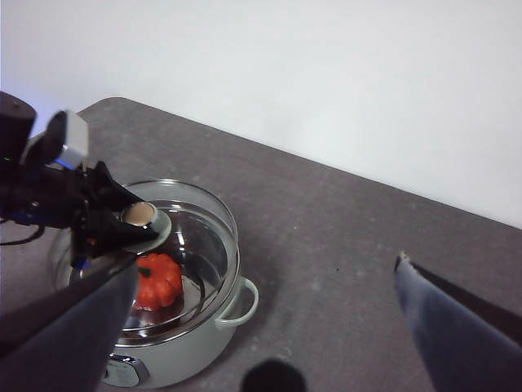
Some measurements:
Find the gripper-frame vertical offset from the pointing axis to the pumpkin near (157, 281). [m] 0.213m down
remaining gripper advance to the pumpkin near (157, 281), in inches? ~11.8in
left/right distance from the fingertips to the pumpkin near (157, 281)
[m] 0.145m left
